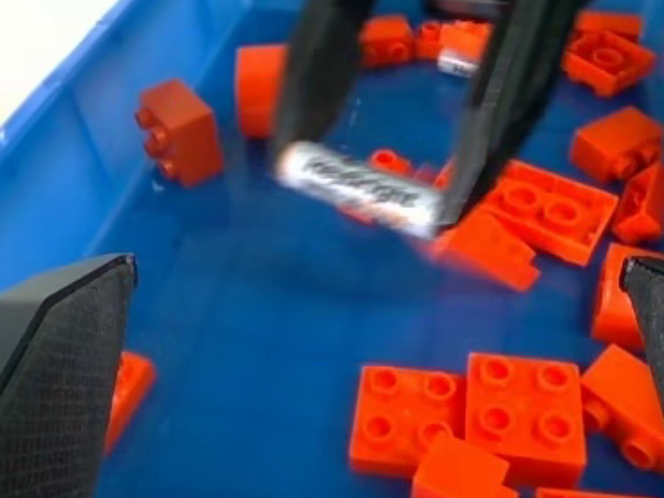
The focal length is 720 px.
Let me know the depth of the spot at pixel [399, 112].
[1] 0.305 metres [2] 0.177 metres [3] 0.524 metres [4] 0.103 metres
1
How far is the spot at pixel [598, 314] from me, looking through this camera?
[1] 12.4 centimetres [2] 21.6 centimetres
2
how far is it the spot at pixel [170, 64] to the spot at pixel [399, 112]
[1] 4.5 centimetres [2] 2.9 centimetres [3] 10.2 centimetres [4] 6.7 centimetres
3
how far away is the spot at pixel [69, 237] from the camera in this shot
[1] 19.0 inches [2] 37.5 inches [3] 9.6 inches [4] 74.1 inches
3
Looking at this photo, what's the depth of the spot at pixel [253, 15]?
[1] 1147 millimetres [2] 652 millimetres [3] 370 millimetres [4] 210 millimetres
3
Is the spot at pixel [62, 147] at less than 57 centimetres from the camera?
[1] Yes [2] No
1
